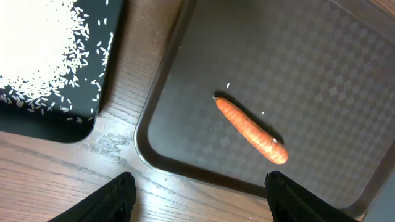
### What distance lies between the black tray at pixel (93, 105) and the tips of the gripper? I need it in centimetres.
19.2

